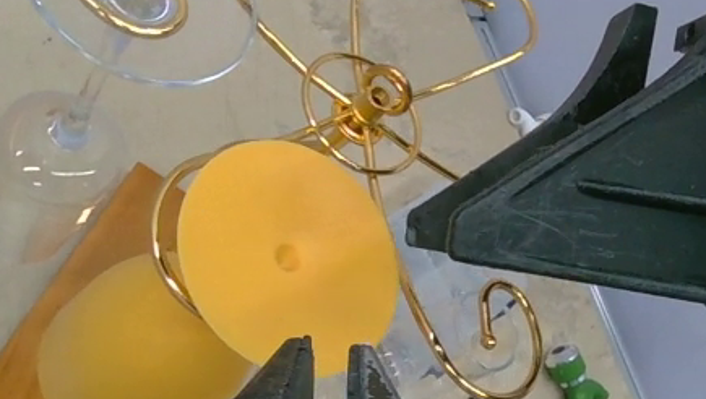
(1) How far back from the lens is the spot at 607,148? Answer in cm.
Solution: About 17.1cm.
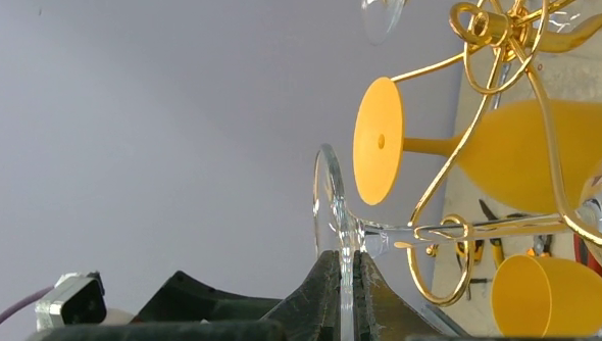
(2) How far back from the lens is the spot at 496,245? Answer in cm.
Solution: About 65.3cm.
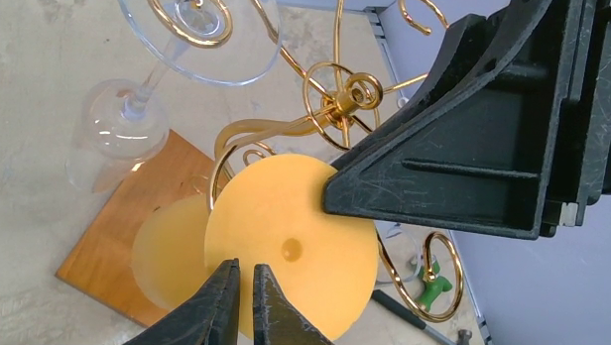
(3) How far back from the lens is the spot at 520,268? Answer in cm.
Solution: About 80.0cm.
